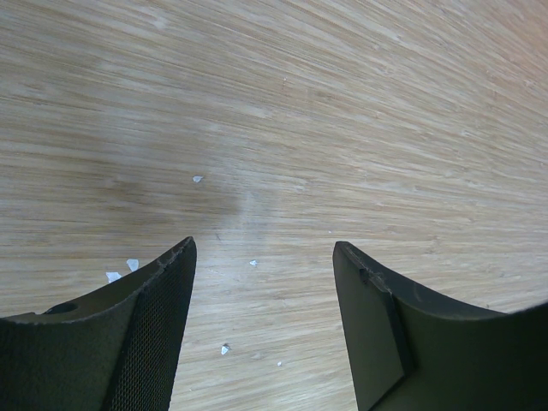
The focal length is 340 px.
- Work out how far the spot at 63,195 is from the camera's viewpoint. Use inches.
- The camera is 5.5 in from the spot at 63,195.
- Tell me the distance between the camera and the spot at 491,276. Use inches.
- Its depth is about 13.7 in.
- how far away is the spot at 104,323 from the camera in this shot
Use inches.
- Roughly 2.6 in.
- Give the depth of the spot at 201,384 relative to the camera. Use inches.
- Depth: 7.6 in.
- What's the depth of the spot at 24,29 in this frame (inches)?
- Depth: 4.9 in.
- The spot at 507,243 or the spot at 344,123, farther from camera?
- The spot at 507,243 sits farther back.
